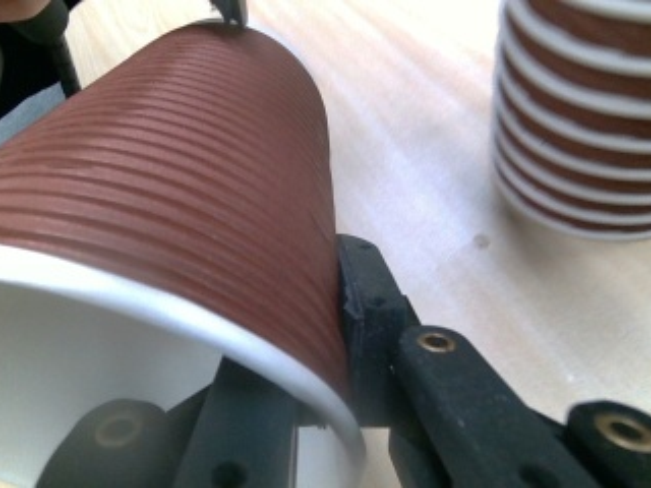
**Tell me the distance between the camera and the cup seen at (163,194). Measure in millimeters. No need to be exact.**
63 mm

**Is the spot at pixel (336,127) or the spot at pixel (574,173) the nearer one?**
the spot at pixel (574,173)

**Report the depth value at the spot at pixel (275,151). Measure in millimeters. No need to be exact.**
93 mm

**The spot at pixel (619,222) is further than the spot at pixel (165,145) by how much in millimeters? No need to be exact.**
99 mm

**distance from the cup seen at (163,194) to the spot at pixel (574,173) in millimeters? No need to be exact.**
142 mm

